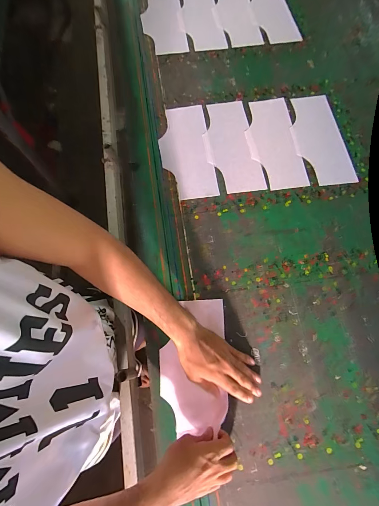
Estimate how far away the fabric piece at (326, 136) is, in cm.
69.8
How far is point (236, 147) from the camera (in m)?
0.689
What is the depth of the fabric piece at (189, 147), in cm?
68.0
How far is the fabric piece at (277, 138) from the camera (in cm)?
69.0
